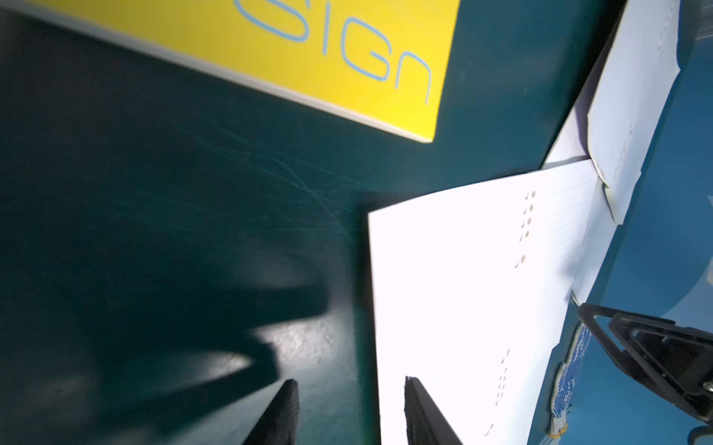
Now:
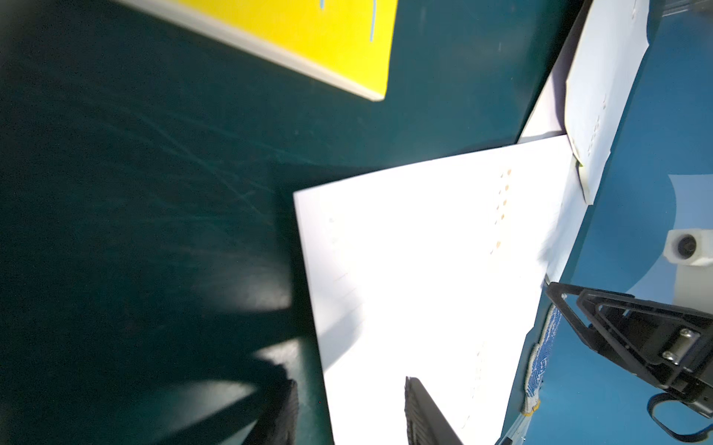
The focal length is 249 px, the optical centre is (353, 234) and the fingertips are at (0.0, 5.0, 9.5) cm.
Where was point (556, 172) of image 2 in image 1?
[580, 194]
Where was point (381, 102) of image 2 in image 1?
[430, 143]
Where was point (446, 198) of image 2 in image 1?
[477, 216]
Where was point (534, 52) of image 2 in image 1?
[558, 90]
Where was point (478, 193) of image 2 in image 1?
[505, 211]
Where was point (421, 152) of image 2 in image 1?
[459, 179]
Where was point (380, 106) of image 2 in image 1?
[429, 146]
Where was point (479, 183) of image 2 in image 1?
[506, 202]
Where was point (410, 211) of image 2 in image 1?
[448, 227]
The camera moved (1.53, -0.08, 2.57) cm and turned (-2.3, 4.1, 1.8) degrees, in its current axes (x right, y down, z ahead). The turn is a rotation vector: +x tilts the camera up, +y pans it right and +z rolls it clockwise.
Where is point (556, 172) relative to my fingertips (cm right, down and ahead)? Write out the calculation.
In image 1: (580, 194)
Lens distortion: small
Corrected for the turn = (580, 194) rotated by (2.3, -4.1, -1.8) degrees = (549, 180)
Disparity in y = 180 - 172 = 8 px, too small to triangulate
Depth ≈ 22.5 cm
Right of the camera ≈ 18.4 cm
Down from the camera ≈ -5.3 cm
Offset = (right, down, depth) - fingertips = (18.4, -5.3, 22.5) - (0.0, 5.0, 9.5) = (18.4, -10.3, 13.0) cm
Between the fingers? no
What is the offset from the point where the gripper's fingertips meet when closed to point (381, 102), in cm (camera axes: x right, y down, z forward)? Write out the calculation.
In image 1: (430, 143)
Lens distortion: small
Corrected for the turn = (430, 143) rotated by (2.3, -4.1, -1.8) degrees = (409, 131)
Disparity in y = 131 - 102 = 29 px
Pixels from centre = 131 - 234 = -103 px
Depth = (focal length · move down - pixels from centre · move ahead) / disparity = (249 · (-0.08) - (-103) · 2.57) / 29 = (-19.92 - (-264.71)) / 29 = 244.79 / 29 = 8.4 cm
Right of the camera ≈ 0.9 cm
Down from the camera ≈ -4.2 cm
Offset = (right, down, depth) - fingertips = (0.9, -4.2, 8.4) - (0.0, 5.0, 9.5) = (0.9, -9.2, -1.1) cm
Between the fingers? no
